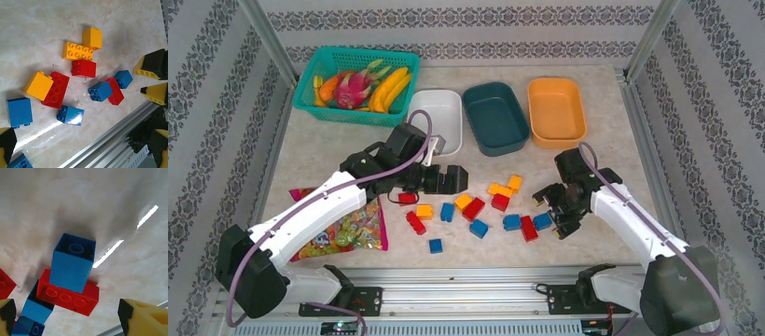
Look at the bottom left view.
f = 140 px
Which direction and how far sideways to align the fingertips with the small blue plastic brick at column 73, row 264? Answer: 0.5 cm right
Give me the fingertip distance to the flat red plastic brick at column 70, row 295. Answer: around 5.1 cm
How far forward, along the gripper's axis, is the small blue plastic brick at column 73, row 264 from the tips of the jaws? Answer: around 2.5 cm
